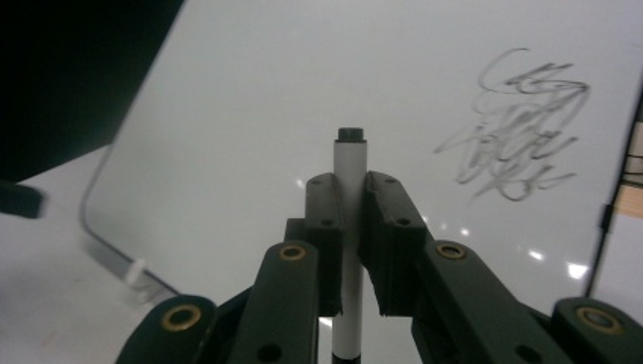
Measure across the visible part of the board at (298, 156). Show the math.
Actual span: about 40.6 cm
Edge pixels: (106, 156), (619, 156)
Span in the image = 619 - 106 = 513 px
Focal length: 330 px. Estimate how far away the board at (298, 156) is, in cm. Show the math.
Distance from the camera = focal length * actual span / span in the image = 330 * 40.6 / 513 = 26.1 cm
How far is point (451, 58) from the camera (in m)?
0.218
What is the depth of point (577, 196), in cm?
16.6
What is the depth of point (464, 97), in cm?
20.5
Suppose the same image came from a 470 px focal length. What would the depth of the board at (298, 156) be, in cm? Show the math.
Distance from the camera = focal length * actual span / span in the image = 470 * 40.6 / 513 = 37.2 cm
